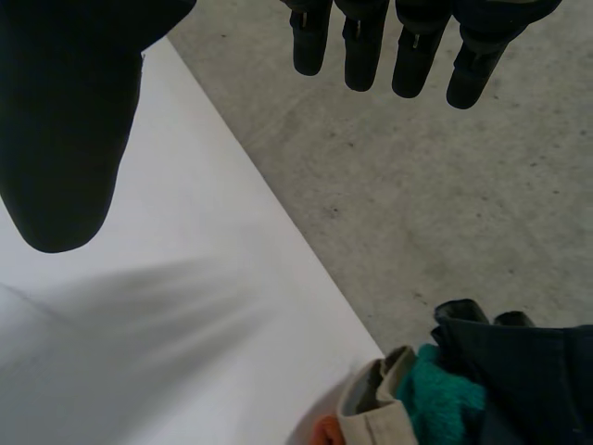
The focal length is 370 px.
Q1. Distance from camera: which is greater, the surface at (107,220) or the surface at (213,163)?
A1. surface at (213,163)

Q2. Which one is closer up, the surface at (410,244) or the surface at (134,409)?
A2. surface at (134,409)

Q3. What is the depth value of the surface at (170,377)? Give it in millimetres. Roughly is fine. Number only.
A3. 236

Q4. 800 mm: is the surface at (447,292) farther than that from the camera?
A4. no

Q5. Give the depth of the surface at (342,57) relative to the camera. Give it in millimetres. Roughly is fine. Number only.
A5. 652

